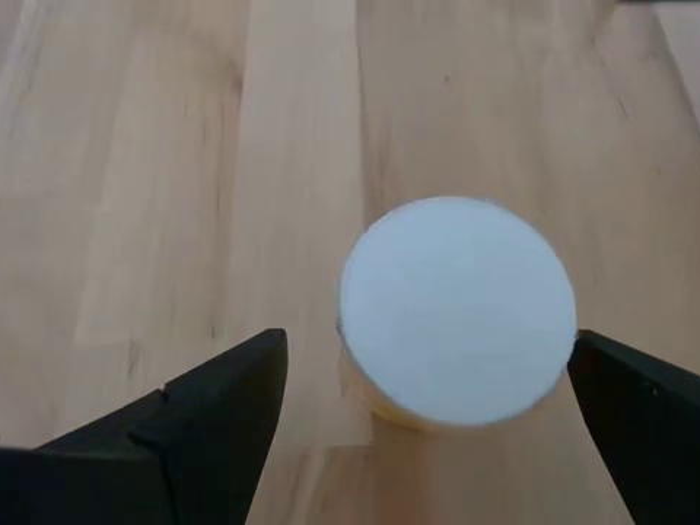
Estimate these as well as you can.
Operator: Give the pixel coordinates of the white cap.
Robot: (x=458, y=309)
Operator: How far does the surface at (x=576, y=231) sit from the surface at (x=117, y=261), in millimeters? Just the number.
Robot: 158
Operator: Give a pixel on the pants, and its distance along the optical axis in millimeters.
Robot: Not in the image
